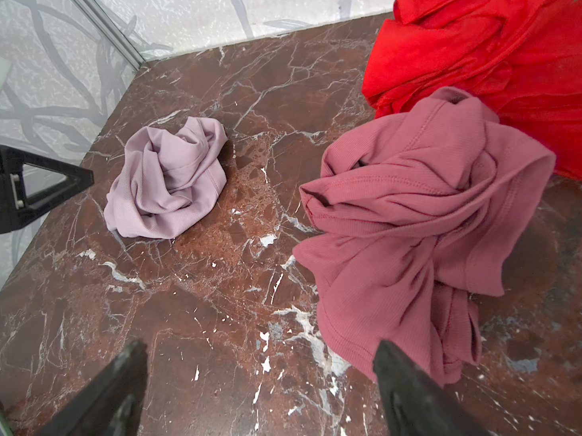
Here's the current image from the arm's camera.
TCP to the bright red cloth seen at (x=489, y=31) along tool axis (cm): 19.5
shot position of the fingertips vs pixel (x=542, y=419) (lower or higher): higher
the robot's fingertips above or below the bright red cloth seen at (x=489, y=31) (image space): below
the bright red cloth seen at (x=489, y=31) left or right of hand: right
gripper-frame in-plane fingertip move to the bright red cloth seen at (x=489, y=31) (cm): right: 19.7, up: 10.3
